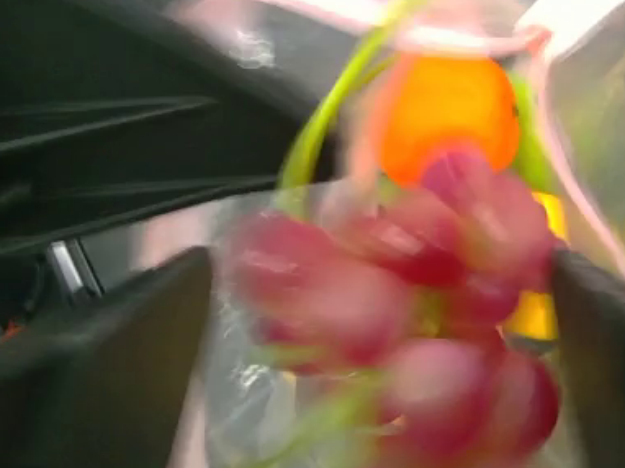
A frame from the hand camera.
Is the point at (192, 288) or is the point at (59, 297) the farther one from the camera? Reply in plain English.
Looks like the point at (59, 297).
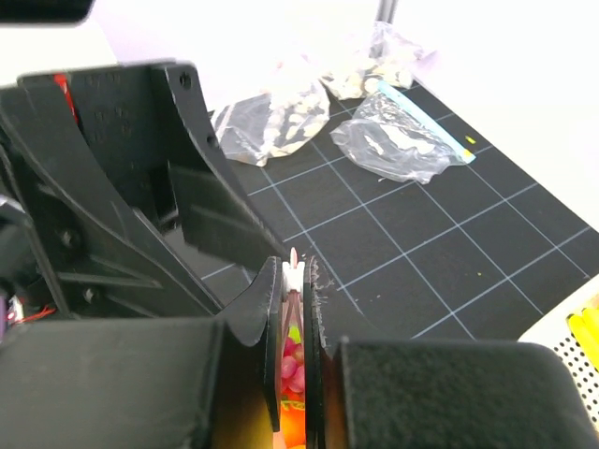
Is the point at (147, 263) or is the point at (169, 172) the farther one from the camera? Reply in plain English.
Looks like the point at (169, 172).
